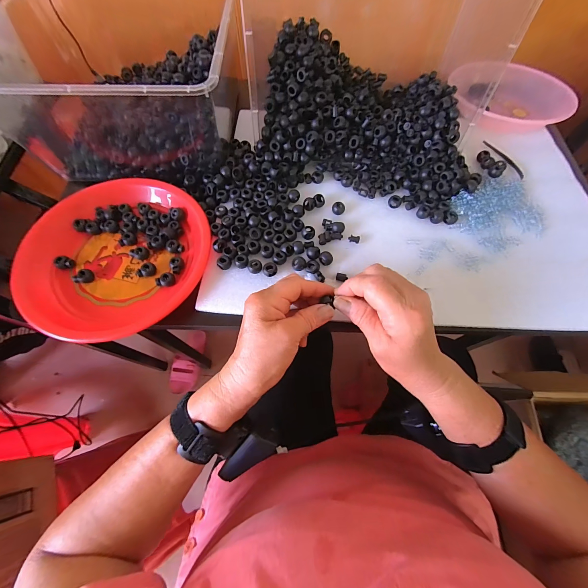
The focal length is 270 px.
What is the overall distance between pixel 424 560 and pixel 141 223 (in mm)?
450

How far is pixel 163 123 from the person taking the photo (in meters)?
0.392

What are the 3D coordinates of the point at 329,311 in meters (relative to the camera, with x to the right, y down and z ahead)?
(0.035, 0.017, 0.275)

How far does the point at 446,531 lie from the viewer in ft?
0.748

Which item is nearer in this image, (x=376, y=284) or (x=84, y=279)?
(x=376, y=284)

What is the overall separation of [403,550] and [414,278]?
261 millimetres

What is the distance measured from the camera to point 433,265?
0.347 m

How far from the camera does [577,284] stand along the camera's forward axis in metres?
0.339

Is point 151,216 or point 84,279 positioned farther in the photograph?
point 151,216

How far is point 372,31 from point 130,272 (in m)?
0.483

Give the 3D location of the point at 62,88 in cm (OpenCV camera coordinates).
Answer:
(-23.3, -20.7, 27.5)

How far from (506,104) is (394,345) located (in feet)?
1.737

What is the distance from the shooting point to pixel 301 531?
22.0cm

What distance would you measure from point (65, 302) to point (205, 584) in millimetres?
326

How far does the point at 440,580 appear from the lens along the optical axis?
0.188 m

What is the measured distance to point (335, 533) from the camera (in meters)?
0.220

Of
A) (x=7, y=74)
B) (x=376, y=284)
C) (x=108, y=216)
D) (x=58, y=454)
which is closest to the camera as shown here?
(x=376, y=284)

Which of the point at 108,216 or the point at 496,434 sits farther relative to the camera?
the point at 108,216

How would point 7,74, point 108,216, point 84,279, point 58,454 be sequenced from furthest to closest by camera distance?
point 58,454 → point 7,74 → point 108,216 → point 84,279

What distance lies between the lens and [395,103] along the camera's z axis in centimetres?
43.7

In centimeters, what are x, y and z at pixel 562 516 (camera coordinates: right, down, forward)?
(23.3, 19.3, 23.7)

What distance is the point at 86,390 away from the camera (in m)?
1.014

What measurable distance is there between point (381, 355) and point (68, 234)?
1.393ft
